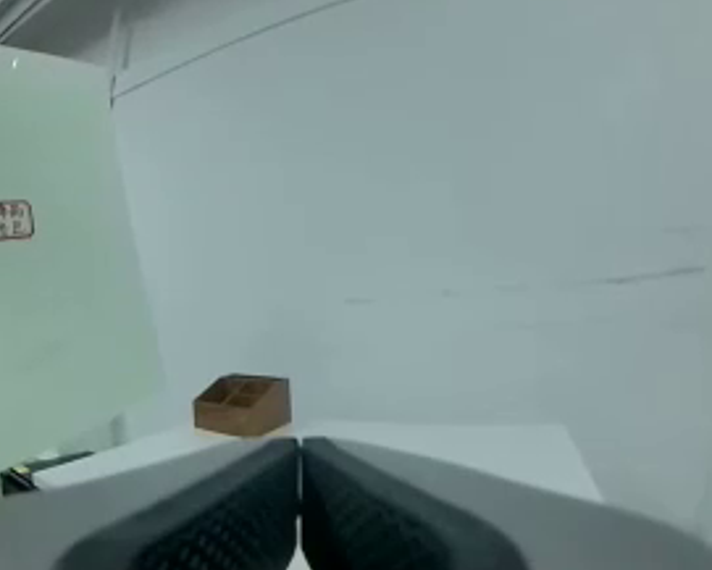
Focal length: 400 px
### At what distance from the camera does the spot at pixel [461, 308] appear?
44.2 in

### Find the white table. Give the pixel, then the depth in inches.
[442, 445], 32.6 in

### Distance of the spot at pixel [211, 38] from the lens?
56.7 in

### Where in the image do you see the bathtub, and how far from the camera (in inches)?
I don't see any bathtub in this image.

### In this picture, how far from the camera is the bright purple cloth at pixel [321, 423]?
I can't tell, because I don't see any bright purple cloth.

